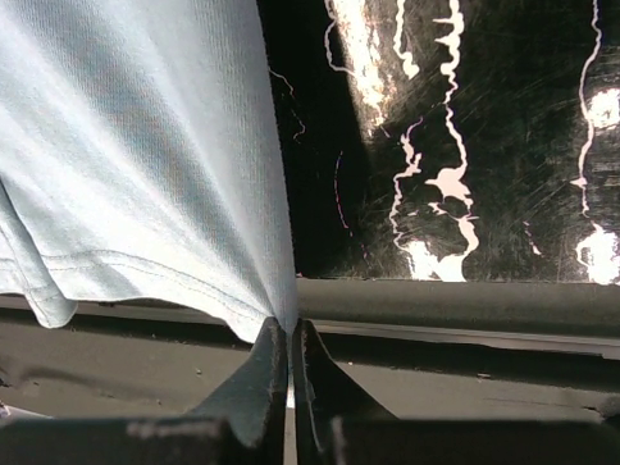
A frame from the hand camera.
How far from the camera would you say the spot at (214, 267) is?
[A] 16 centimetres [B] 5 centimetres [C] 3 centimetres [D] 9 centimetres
A
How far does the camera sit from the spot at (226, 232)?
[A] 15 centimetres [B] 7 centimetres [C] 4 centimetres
A
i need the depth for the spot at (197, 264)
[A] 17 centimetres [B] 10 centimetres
A
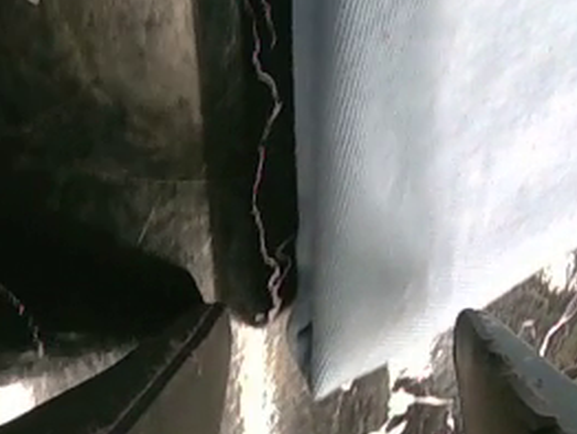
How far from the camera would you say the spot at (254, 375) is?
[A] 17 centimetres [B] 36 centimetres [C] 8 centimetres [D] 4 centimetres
A
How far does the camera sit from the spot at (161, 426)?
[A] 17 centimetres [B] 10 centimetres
B
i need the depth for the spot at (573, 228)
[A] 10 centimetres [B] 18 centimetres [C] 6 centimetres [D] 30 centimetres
B
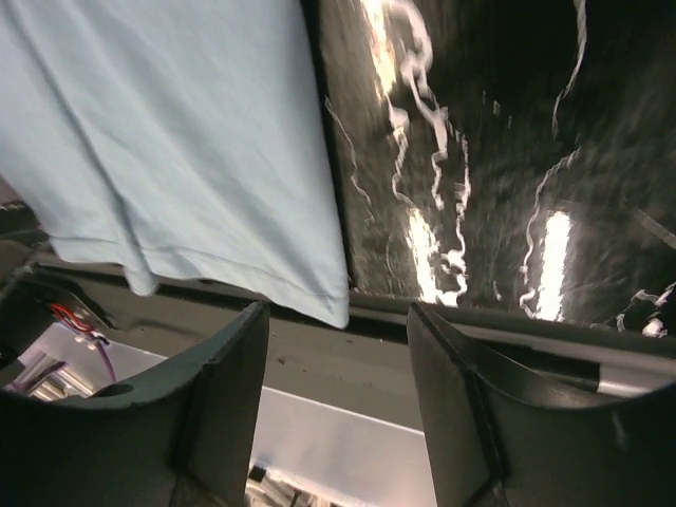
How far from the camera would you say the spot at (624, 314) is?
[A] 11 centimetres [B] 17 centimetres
B
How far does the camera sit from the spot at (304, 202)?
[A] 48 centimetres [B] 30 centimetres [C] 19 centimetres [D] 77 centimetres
C
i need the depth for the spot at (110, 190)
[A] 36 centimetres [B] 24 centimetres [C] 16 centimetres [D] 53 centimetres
B
